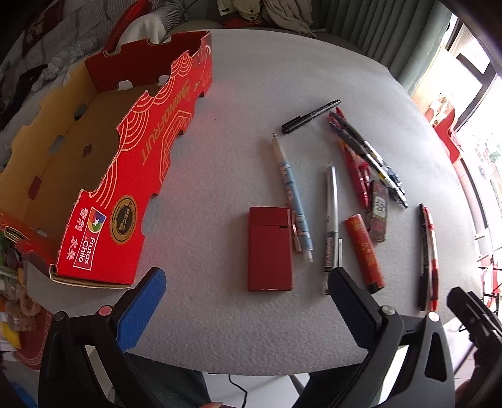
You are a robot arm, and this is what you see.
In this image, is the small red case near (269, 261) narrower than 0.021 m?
no

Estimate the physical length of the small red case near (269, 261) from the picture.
Somewhere around 0.067 m.

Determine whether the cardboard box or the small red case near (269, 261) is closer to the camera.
The small red case, by the look of it.

